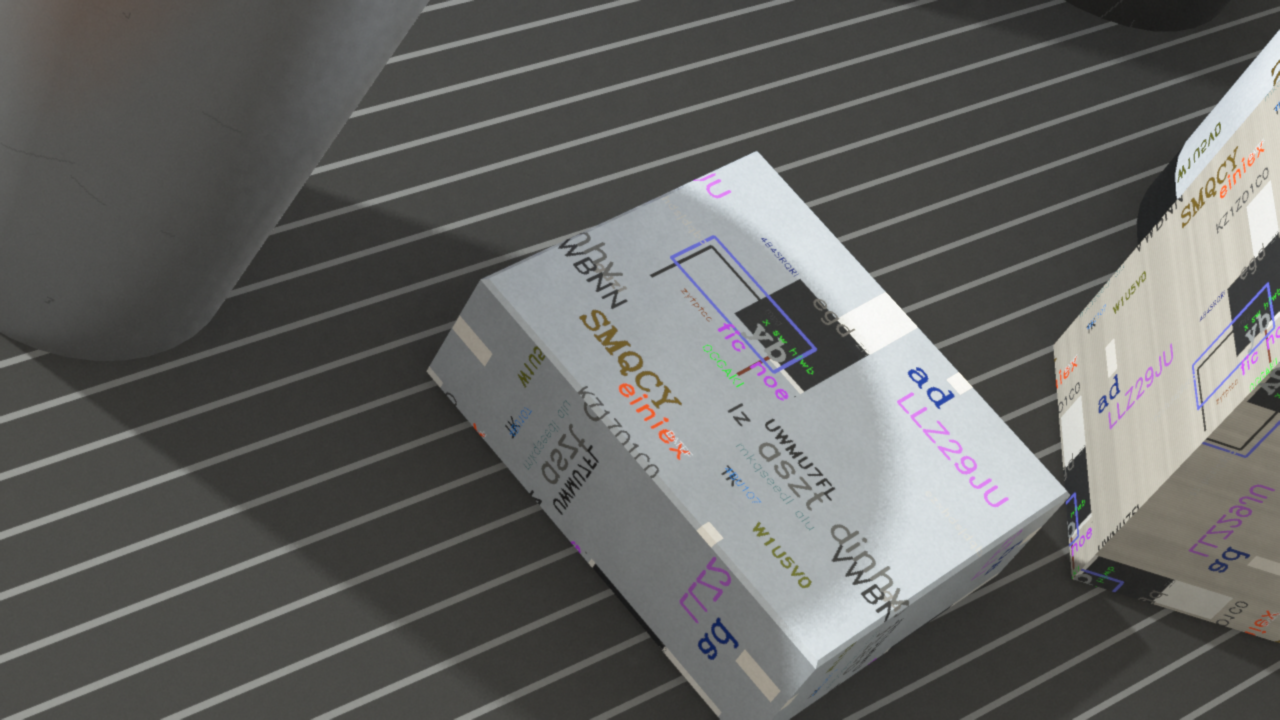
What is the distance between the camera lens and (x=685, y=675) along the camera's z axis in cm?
44.0

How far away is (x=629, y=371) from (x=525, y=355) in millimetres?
17

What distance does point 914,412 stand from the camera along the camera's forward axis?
46.1cm

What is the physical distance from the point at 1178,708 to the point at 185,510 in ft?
0.59

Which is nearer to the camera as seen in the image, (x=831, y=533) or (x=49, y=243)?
(x=49, y=243)

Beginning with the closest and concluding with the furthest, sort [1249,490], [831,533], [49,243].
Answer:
[49,243]
[831,533]
[1249,490]

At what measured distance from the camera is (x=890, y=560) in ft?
1.44

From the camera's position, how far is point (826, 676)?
1.423 ft

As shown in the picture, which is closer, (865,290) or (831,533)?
(831,533)

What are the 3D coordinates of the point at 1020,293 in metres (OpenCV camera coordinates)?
(0.074, -0.013, 0.534)

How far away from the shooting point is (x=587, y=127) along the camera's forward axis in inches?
20.12

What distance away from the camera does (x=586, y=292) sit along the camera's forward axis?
44.6 cm

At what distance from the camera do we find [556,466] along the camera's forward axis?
0.44 metres

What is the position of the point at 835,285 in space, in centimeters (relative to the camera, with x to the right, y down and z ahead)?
(3.4, -1.3, 47.2)

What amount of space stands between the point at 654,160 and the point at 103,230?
0.14 m

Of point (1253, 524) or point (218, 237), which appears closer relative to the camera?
point (218, 237)

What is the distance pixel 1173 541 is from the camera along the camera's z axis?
48.1 centimetres

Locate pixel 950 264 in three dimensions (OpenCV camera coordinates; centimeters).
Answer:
(6.0, -1.9, 53.0)

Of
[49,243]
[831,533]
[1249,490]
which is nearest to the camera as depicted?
[49,243]

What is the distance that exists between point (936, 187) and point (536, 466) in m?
0.13

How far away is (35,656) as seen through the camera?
0.39m

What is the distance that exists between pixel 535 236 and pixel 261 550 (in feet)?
0.30

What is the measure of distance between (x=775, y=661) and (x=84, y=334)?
11.9cm
